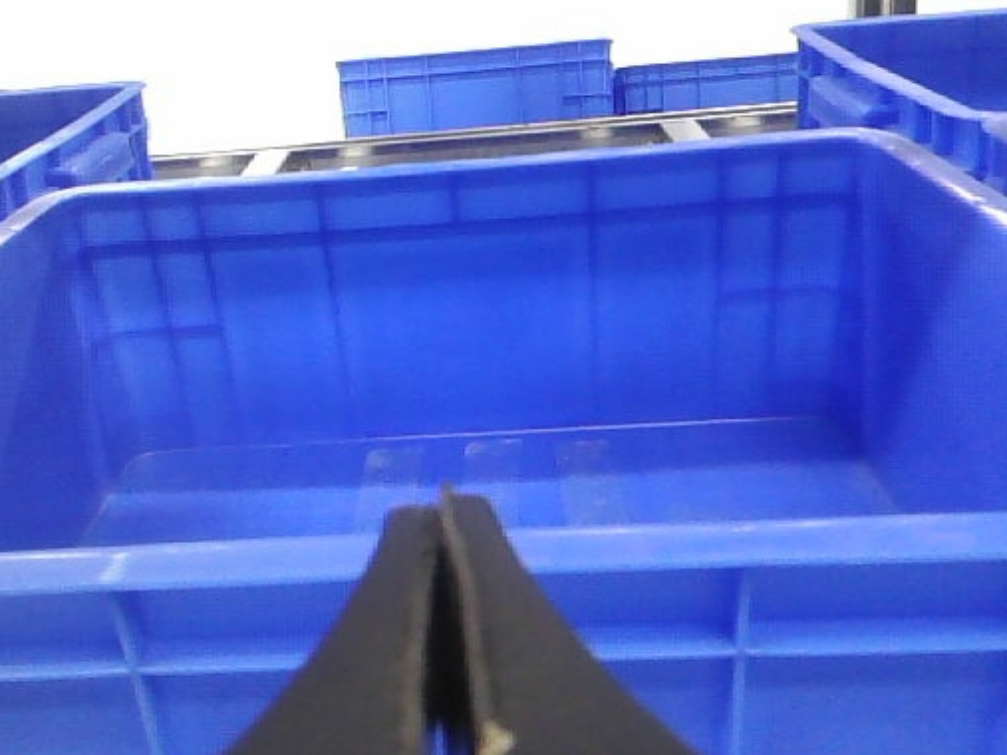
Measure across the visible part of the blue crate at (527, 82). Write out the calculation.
Actual size: about 42.2 cm
Opposite edges: (343, 100), (610, 77)
Apparent size = sqrt((610 - 343)^2 + (100 - 77)^2) = 268 px
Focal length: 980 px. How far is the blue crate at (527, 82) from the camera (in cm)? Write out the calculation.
Distance from the camera = focal length * actual size / apparent size = 980 * 42.2 / 268 = 154.3 cm
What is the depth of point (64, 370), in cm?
49.8
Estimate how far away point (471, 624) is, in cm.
8.5
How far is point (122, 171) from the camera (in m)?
0.747
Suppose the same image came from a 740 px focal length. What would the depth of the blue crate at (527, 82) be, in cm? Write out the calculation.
Distance from the camera = focal length * actual size / apparent size = 740 * 42.2 / 268 = 116.5 cm
